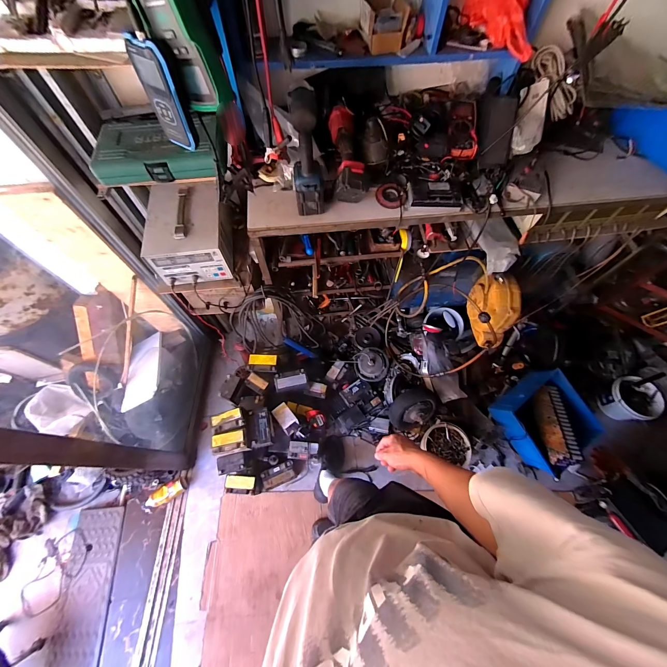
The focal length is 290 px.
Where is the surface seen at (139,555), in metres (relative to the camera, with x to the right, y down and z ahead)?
(-0.839, 0.959, 1.261)

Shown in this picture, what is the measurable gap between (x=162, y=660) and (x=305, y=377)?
1.191 meters

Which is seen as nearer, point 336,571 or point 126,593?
point 336,571

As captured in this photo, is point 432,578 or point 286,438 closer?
point 432,578

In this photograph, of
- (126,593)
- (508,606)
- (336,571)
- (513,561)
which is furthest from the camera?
(126,593)

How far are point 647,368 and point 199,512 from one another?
7.643 ft

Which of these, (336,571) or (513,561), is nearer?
(513,561)

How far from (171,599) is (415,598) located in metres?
1.472

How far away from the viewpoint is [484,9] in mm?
756

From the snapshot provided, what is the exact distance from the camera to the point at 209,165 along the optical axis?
0.670 meters

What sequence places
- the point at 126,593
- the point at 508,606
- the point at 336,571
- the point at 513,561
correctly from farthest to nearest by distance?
the point at 126,593 → the point at 336,571 → the point at 513,561 → the point at 508,606

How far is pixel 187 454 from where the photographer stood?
1412mm

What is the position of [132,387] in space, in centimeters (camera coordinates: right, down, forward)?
(-91.6, 24.5, 133.2)

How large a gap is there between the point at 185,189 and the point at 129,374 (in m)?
0.941

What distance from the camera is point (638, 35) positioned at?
3.593ft

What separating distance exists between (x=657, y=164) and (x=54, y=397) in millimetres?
2646

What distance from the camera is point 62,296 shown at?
4.053 feet

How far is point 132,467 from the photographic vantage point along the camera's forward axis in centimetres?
127.1

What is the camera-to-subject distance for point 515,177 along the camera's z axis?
2.768ft

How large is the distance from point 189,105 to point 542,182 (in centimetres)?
90.7

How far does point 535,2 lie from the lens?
757 millimetres

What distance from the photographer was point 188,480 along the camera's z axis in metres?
1.380

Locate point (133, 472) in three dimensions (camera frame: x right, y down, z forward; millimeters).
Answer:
(-843, 584, 1229)
